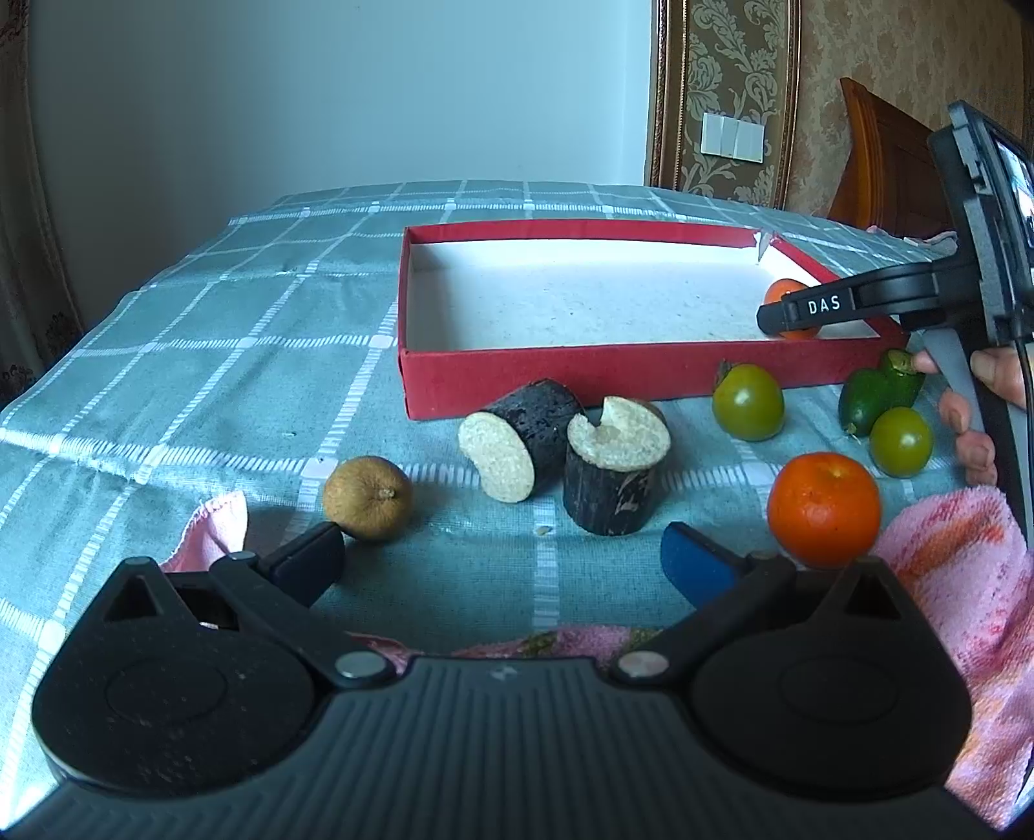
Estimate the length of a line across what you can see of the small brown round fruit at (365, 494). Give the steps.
Actual span ≈ 2.8 cm
Edge pixels: (335, 468), (402, 527)
Apparent span = √((402 − 335)² + (527 − 468)²) = 89 px
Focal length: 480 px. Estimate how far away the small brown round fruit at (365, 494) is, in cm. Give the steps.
Distance from the camera = focal length × actual span / apparent span = 480 × 2.8 / 89 = 15.1 cm
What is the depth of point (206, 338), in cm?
26.6
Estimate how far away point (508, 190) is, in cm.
57.8
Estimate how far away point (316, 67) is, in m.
0.619
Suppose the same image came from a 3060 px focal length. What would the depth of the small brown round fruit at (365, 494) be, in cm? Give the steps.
Distance from the camera = focal length × actual span / apparent span = 3060 × 2.8 / 89 = 96.3 cm
